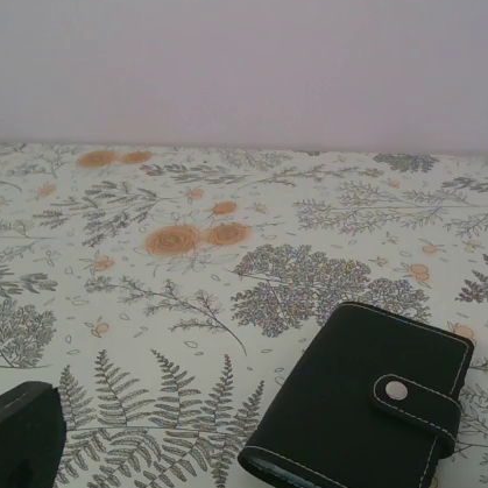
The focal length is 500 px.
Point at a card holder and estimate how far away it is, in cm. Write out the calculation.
Pixel: (354, 436)
Edges: (294, 367), (445, 457)
Span in pixels = sqrt((445 - 294)^2 + (457 - 367)^2) = 176 px
True span ≈ 7.8 cm
Depth = focal length * true span / span in pixels = 500 * 7.8 / 176 = 22.2 cm
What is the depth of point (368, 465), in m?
0.199
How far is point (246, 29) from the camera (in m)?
0.441
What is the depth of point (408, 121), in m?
0.463
